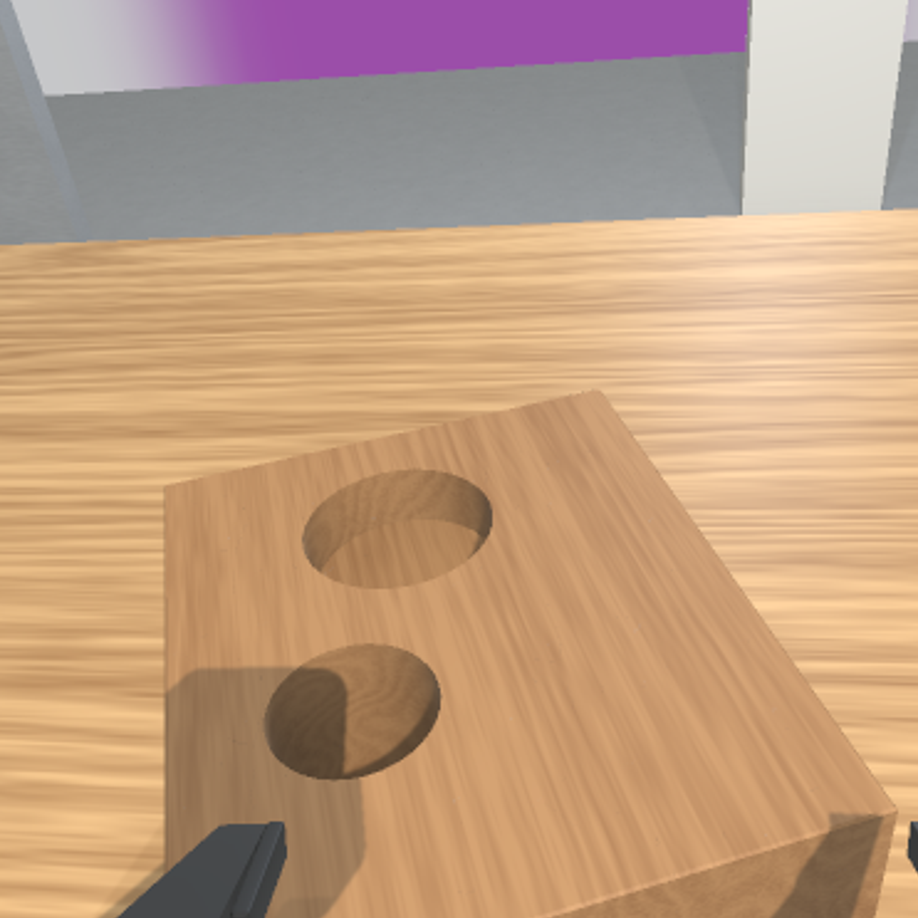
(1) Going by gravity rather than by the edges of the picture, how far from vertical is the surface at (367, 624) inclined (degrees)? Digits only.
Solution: 90
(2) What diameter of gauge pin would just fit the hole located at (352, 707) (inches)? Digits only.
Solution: 1.2
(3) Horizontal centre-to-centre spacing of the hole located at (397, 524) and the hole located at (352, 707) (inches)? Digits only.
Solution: 2.1
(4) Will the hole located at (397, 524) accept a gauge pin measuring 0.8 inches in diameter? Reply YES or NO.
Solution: YES
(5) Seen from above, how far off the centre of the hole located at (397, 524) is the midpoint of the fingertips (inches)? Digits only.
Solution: 4.0
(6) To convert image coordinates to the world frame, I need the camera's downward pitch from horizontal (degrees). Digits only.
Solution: 34
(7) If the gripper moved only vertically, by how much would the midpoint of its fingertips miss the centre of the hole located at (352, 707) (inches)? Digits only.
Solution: 2.3
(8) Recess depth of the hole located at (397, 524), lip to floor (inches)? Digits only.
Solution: 0.6
